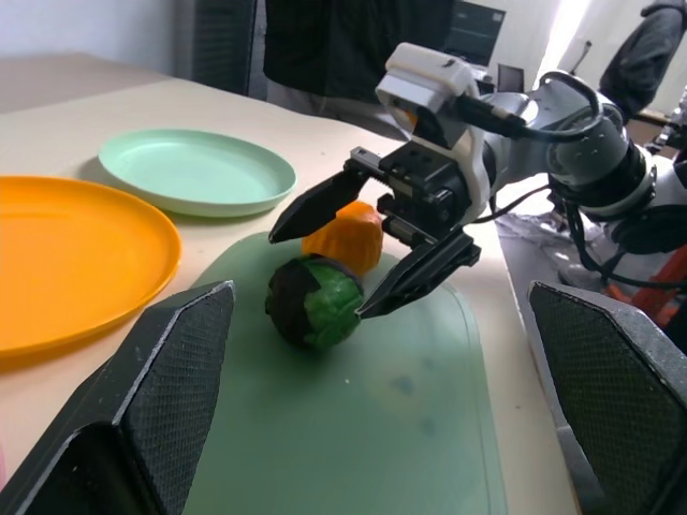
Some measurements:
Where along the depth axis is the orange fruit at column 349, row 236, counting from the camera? about 12.4in
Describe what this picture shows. A robot arm with a black gripper reaches toward a dark green round object and an orange one on a green mat, with two plates nearby on a pale table.
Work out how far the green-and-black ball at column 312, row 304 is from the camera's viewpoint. about 9.2in
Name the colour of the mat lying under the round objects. The mat is green.
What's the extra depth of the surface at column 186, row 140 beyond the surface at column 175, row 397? about 17.1in
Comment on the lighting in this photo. Bright indoor lighting, with a glare at the top right.
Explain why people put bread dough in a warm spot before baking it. Warmth helps the yeast work so the dough rises.
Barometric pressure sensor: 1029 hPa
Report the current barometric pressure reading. 1029 hPa
